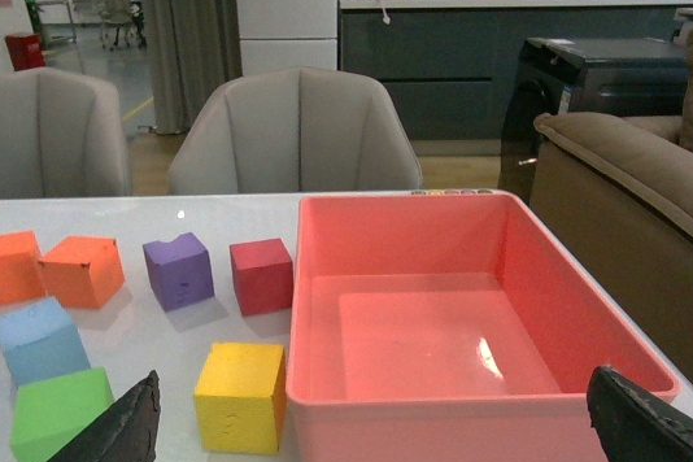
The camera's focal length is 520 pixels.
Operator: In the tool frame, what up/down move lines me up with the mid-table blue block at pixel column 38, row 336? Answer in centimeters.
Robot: You'd move 20 cm down.
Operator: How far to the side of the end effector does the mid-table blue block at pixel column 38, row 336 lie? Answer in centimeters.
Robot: Estimate: 24 cm to the left.
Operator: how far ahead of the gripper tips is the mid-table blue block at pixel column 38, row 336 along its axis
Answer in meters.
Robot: About 0.27 m.
